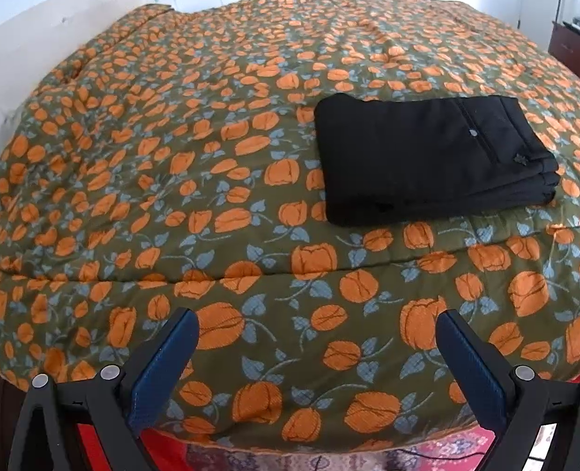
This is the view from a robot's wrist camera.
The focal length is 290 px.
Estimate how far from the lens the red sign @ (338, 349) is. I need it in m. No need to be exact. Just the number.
Red sign not visible.
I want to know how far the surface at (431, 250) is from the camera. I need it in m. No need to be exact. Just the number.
0.27
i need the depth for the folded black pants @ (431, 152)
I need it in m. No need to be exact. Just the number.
0.32
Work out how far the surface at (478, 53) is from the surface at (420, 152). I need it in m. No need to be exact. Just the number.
0.57
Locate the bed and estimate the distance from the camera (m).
(272, 116), 0.47 meters
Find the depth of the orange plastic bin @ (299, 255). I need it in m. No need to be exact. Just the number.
Not in frame.
